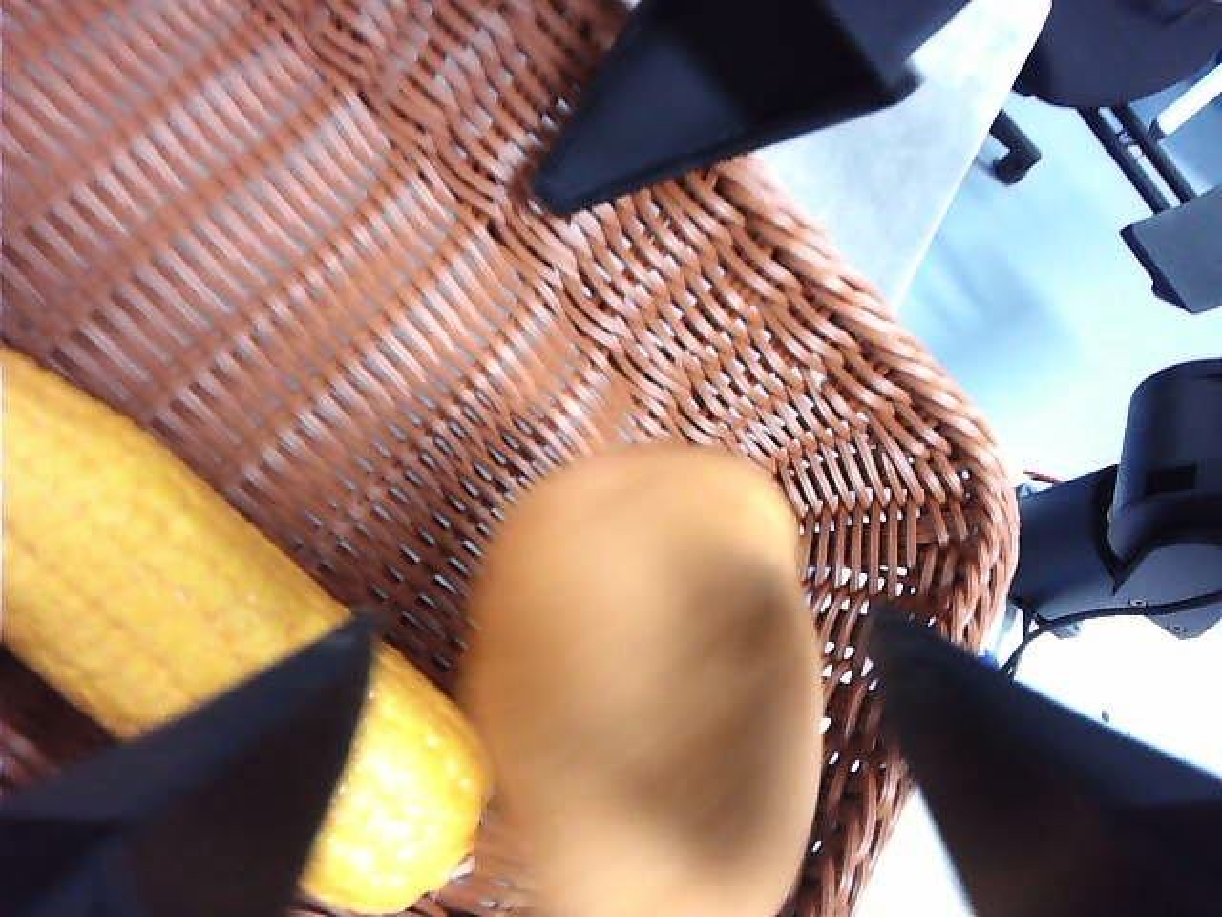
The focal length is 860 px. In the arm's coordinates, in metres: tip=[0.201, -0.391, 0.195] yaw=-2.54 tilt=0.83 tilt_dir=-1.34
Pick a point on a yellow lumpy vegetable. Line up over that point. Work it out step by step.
Yellow lumpy vegetable: pixel (170, 593)
Going straight down, the gripper lands at: (532, 683)
Offset right in the image ≈ -0.070 m
Offset up in the image ≈ 0.016 m
Image right, in the arm's axes = (cos(yaw), sin(yaw)) = (cos(-2.54), sin(-2.54)) = (-0.824, -0.566)
Image up, in the arm's axes = (-sin(yaw), cos(yaw)) = (0.566, -0.824)
Move = offset right × image right + offset up × image up = -0.070 × (-0.824, -0.566) + 0.016 × (0.566, -0.824) = (0.067, 0.026) m
Goal = tip + move = (0.201, -0.391) + (0.067, 0.026) = (0.268, -0.365) m
Length of the move = √(0.067² + 0.026²) = 0.072 m
Lined up before moving (within 0.02 m)? 0.072 ≥ 0.02, so no
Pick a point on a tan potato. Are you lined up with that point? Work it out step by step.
Tan potato: pixel (650, 686)
Going straight down, the gripper lands at: (532, 683)
Offset right in the image ≈ 0.020 m
Offset up in the image ≈ -0.001 m
Image right, in the arm's axes = (cos(yaw), sin(yaw)) = (cos(-2.54), sin(-2.54)) = (-0.824, -0.566)
Image up, in the arm's axes = (-sin(yaw), cos(yaw)) = (0.566, -0.824)
Move = offset right × image right + offset up × image up = 0.020 × (-0.824, -0.566) + (-0.001) × (0.566, -0.824) = (-0.017, -0.010) m
Goal = tip + move = (0.201, -0.391) + (-0.017, -0.010) = (0.184, -0.401) m
Length of the move = √((-0.017)² + (-0.010)²) = 0.01972 m
Lined up (within 0.02 m)? 0.01972 < 0.02, so yes
